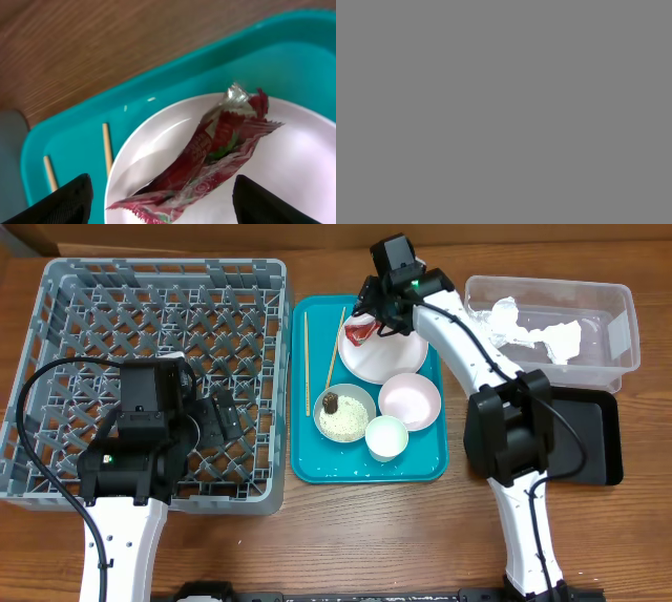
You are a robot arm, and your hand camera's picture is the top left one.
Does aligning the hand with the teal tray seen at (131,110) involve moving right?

nope

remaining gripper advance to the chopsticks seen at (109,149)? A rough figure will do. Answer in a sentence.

Measured along the approach axis, the fingertips are short of the chopsticks seen at (109,149) by 0.08 meters.

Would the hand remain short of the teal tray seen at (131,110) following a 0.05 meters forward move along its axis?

yep

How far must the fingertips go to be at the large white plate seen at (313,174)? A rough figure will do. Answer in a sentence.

The gap from the gripper tips to the large white plate seen at (313,174) is around 0.10 meters.

